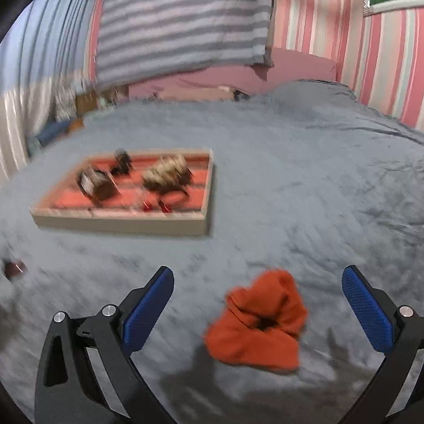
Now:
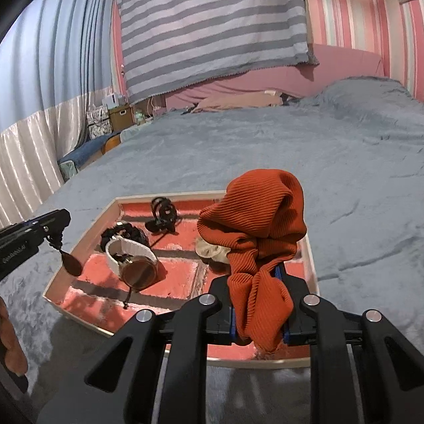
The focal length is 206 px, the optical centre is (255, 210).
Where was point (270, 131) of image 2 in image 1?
[214, 119]
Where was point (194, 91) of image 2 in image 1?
[156, 83]
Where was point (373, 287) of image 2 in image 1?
[256, 203]
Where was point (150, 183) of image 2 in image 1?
[113, 150]
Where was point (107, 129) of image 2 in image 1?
[73, 114]
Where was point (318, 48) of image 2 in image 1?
[276, 52]
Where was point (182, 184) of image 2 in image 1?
[137, 151]
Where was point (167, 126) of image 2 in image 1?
[129, 112]
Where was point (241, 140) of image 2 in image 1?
[188, 125]
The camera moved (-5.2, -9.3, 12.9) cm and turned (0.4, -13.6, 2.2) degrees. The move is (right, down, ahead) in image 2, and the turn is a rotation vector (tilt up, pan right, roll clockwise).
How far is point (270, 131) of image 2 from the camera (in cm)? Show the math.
In image 1: (214, 119)
Lens distortion: too large to triangulate
Estimated depth ≈ 70.7 cm
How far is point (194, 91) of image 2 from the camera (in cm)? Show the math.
In image 1: (156, 83)
Lens distortion: too large to triangulate
Estimated depth ≈ 151.4 cm
